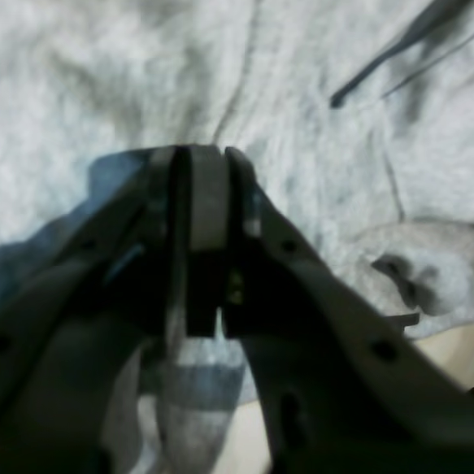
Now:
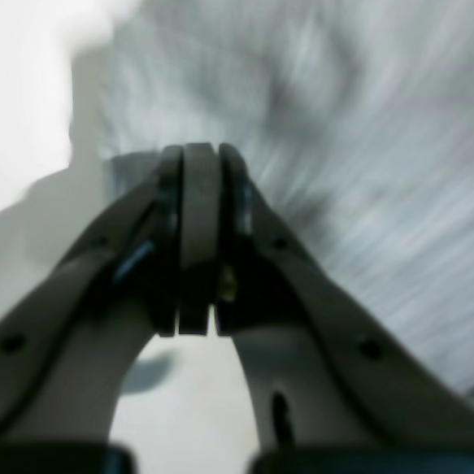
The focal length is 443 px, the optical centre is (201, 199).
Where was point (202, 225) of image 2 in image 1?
moved
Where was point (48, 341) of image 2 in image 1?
on the gripper
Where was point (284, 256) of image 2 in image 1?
on the gripper
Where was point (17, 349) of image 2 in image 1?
on the gripper
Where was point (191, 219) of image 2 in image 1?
moved
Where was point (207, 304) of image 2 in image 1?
on the gripper
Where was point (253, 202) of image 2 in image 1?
on the gripper
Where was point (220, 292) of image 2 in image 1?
on the gripper
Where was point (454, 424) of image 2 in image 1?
on the gripper
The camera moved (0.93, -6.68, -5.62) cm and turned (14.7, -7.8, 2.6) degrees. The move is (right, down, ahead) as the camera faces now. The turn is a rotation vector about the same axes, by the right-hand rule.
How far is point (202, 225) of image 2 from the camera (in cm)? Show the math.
Match in image 1: it moved, so can't triangulate
Depth by eye ≈ 9.8 cm
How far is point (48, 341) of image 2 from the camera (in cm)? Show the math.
Match in image 1: it moves with the camera, so can't triangulate
Depth by eye ≈ 6.3 cm
